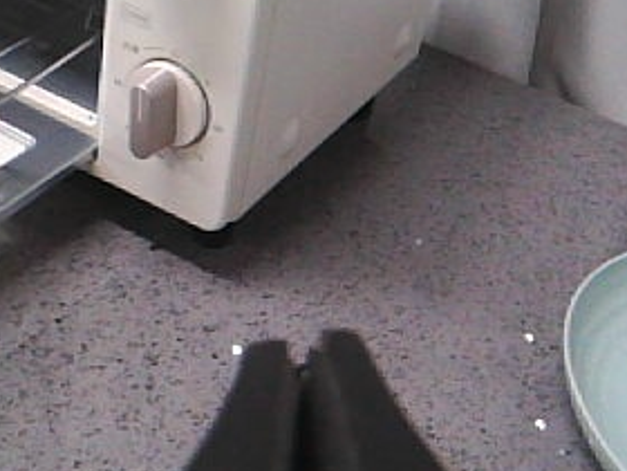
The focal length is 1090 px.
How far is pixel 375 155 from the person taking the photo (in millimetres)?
582

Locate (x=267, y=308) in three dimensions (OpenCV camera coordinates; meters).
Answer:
(-0.019, 0.030, 0.469)

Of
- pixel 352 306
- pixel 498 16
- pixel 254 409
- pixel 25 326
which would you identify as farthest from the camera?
pixel 498 16

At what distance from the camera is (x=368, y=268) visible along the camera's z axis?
504 millimetres

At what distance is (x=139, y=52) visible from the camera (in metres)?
0.433

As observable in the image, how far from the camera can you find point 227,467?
0.088 metres

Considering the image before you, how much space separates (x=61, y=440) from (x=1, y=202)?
99 millimetres

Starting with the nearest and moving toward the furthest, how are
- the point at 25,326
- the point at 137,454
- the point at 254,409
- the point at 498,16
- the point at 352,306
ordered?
1. the point at 254,409
2. the point at 137,454
3. the point at 25,326
4. the point at 352,306
5. the point at 498,16

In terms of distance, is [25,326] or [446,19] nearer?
[25,326]

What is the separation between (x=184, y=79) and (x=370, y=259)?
133mm

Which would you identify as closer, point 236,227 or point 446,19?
point 236,227

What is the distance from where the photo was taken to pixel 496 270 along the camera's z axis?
0.521 m

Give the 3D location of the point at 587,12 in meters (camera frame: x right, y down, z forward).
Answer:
(0.167, -0.135, 0.657)

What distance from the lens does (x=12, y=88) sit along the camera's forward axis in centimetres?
48.6

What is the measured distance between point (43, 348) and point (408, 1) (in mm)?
252

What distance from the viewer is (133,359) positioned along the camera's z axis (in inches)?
16.98

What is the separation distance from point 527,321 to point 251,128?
0.154 m

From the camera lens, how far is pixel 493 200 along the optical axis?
0.567 m

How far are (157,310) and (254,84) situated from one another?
10.3 cm

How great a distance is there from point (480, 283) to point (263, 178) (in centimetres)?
11.6

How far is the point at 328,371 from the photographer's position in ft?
0.341

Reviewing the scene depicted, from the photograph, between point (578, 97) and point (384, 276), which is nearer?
point (384, 276)

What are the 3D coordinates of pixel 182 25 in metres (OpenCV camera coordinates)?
(-0.051, -0.081, 0.418)
